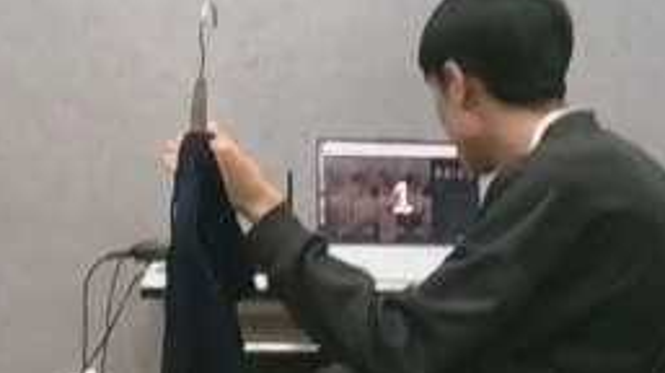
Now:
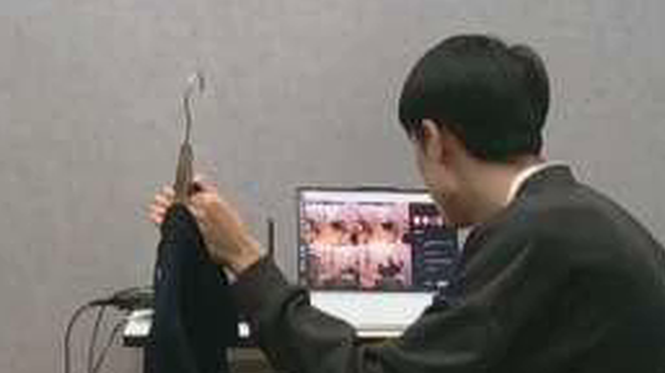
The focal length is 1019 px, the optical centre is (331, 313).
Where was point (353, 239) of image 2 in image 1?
[373, 192]
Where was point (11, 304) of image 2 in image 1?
[29, 256]
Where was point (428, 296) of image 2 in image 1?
[448, 246]
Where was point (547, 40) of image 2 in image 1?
out of view
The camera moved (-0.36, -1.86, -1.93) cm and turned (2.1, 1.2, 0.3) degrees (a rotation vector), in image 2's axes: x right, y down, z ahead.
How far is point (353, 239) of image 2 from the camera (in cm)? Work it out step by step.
In image 1: (373, 192)
Lens distortion: small
Corrected for the turn = (373, 192) rotated by (-2.1, -1.2, -0.3) degrees = (351, 230)
Disparity in y = 230 - 239 = -9 px, too small to triangulate
Estimated depth ≈ 213.5 cm
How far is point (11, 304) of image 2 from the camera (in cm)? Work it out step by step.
In image 1: (29, 256)
Lens distortion: small
Corrected for the turn = (29, 256) rotated by (-2.1, -1.2, -0.3) degrees = (6, 295)
Disparity in y = 295 - 304 = -9 px, too small to triangulate
Estimated depth ≈ 228.3 cm
